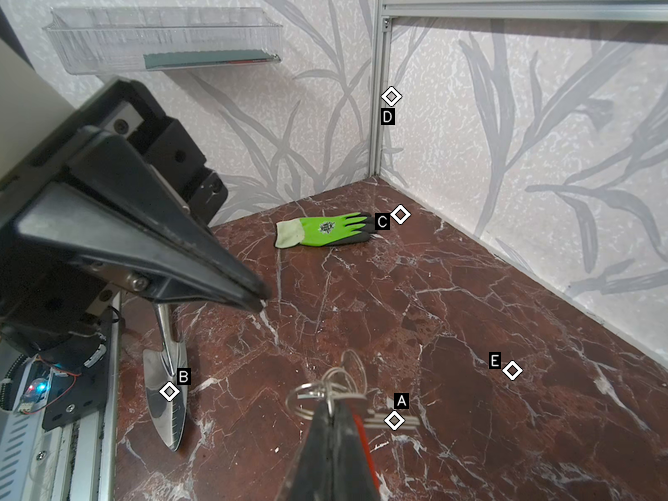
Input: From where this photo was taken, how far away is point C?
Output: approximately 0.721 m
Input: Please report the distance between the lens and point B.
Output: approximately 0.384 m
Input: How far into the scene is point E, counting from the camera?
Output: approximately 0.413 m
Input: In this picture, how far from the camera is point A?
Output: approximately 0.362 m
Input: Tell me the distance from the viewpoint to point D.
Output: approximately 0.776 m
